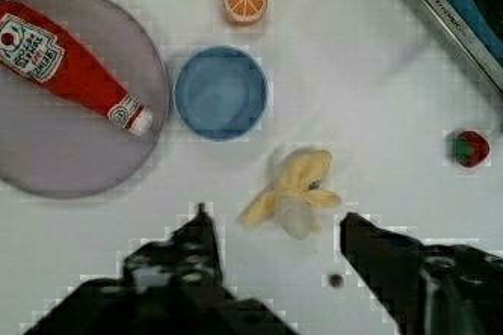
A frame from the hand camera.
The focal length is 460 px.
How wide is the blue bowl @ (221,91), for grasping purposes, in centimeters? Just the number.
10.5
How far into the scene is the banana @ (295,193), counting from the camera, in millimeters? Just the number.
551
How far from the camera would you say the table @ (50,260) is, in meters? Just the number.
0.564
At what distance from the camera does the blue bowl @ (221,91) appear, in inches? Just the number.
21.7
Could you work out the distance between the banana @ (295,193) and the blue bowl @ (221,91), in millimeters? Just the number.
150
